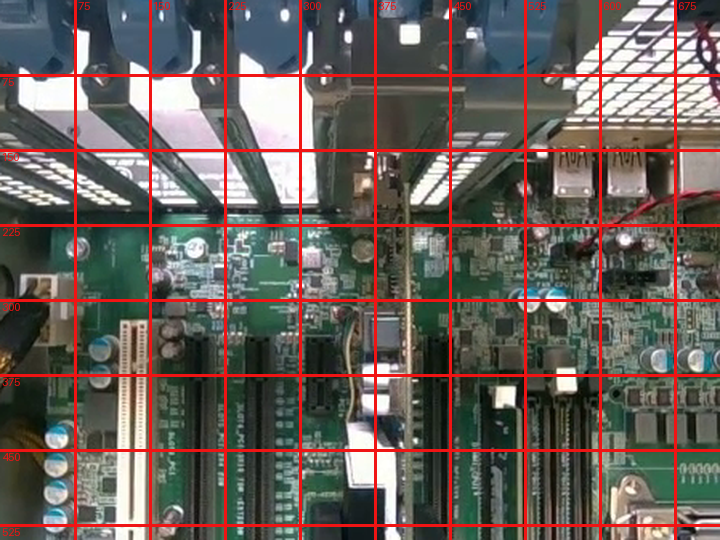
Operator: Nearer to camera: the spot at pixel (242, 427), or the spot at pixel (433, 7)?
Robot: The spot at pixel (433, 7).
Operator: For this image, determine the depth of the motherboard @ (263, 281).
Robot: 0.220 m.
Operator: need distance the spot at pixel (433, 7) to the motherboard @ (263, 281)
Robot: 0.129 m.
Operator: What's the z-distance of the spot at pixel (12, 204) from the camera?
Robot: 0.196 m.
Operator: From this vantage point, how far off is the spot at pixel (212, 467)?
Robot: 0.213 m.
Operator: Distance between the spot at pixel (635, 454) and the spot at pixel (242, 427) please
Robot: 0.136 m.
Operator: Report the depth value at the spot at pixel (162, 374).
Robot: 0.214 m.
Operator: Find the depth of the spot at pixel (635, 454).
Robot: 0.220 m.
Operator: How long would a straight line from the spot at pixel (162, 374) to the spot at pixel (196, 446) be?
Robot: 0.028 m.
